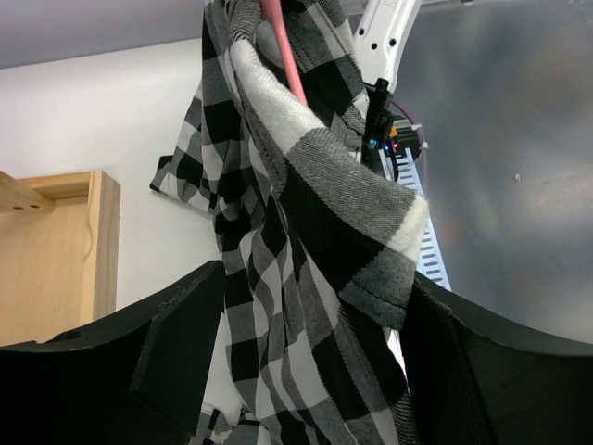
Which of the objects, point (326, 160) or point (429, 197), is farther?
point (429, 197)

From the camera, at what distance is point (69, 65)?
2.016ft

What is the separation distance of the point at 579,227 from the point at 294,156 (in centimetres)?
55.2

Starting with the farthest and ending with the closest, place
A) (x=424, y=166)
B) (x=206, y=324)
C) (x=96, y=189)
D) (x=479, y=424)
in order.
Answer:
(x=424, y=166)
(x=96, y=189)
(x=206, y=324)
(x=479, y=424)

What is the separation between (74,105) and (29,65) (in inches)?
5.08

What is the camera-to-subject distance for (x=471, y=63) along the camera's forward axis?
23.26 inches

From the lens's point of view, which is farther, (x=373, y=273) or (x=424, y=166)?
(x=424, y=166)

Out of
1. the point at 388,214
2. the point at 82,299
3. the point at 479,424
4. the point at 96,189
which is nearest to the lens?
the point at 479,424

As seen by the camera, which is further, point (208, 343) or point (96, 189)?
point (96, 189)

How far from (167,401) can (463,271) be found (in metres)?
0.47

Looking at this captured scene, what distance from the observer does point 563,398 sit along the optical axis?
0.168ft

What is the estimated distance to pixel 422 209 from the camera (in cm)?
9.9

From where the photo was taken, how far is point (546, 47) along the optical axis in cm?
59.6

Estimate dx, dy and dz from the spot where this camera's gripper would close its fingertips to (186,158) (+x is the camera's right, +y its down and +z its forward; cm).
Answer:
(-15.2, -10.3, 32.6)

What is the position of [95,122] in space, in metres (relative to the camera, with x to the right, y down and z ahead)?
(-0.330, -0.161, 0.576)

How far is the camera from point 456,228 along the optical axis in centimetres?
50.2

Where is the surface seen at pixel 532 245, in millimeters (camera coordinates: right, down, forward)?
(316, 30, 491)

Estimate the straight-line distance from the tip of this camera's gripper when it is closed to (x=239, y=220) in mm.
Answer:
311

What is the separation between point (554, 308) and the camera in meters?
0.46

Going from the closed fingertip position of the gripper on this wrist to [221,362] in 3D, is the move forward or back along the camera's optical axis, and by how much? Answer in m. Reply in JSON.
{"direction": "forward", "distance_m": 0.306}

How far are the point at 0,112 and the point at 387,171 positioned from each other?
0.63 meters

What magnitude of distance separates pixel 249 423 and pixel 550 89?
0.66 m

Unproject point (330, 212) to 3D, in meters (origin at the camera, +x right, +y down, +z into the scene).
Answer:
(0.008, -0.003, 0.099)

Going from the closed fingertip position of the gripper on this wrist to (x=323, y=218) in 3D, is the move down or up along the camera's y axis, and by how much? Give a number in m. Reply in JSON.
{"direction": "up", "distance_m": 0.020}

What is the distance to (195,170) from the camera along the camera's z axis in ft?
1.57

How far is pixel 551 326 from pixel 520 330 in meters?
0.48

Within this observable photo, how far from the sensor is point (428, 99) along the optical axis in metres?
0.57
